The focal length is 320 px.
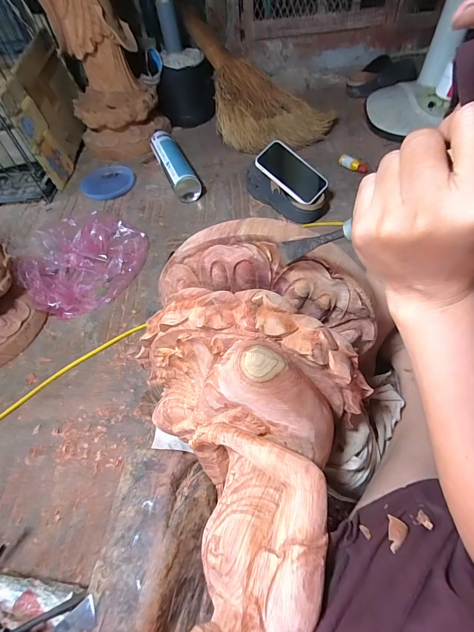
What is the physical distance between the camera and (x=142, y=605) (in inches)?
10.94

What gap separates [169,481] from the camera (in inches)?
13.32

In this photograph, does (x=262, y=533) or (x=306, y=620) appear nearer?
(x=306, y=620)

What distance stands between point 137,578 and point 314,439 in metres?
0.207

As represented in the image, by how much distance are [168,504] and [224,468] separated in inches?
2.68

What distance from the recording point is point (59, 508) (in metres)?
0.418

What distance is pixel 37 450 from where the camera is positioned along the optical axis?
1.510 feet

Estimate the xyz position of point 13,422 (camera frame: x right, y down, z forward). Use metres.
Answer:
(-0.343, 0.163, 0.489)

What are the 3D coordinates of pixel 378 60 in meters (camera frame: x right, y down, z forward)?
(0.445, -0.805, 1.004)

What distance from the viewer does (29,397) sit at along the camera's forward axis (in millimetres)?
509

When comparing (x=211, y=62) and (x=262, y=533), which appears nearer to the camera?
(x=262, y=533)

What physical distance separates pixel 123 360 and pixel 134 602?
327 millimetres

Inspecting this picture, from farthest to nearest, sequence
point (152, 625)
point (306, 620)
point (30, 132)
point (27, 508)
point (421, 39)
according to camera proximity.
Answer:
1. point (421, 39)
2. point (30, 132)
3. point (27, 508)
4. point (152, 625)
5. point (306, 620)

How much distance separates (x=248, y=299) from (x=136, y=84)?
2.988 ft

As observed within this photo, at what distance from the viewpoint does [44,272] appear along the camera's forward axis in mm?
594

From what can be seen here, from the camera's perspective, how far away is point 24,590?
315 mm

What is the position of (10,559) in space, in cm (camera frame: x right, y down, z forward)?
(-27.8, 29.9, 39.0)

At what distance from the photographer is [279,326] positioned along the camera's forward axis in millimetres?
252

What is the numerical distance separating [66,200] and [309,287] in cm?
79.5

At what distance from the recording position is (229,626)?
0.231 m

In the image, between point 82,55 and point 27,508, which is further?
point 82,55

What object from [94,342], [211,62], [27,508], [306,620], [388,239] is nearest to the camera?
[388,239]

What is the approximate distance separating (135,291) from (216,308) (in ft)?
1.343
